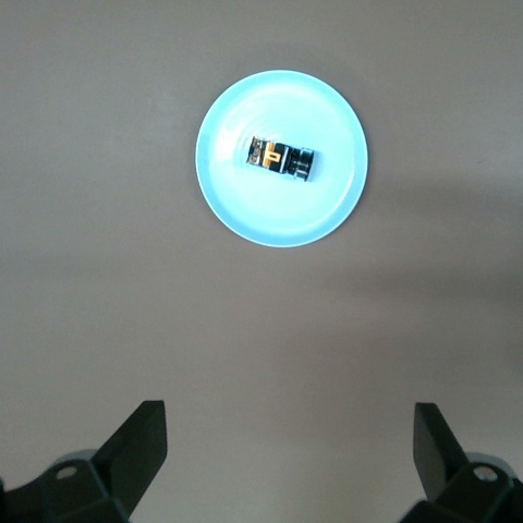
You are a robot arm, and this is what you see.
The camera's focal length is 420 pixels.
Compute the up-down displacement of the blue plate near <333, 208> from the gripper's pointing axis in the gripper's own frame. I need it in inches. Up by 3.9 in.
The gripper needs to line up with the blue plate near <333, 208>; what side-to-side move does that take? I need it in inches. Right by 1.2 in.
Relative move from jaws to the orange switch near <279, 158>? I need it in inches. Left by 1.1 in; up by 5.8 in; forward by 11.2 in.
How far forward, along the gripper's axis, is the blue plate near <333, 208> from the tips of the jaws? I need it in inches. Roughly 12.6 in.
